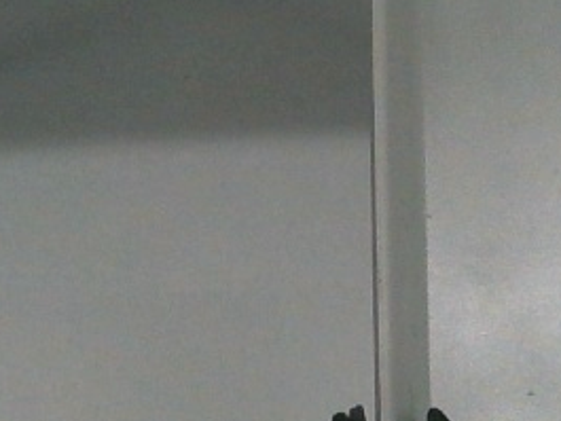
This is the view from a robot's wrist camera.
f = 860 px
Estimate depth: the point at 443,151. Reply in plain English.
Approximately 124 mm.
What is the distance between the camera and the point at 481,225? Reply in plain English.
Somewhere near 114 mm.
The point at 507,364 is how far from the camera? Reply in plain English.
Looks like 108 mm.
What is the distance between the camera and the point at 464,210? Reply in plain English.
115 mm, roughly.
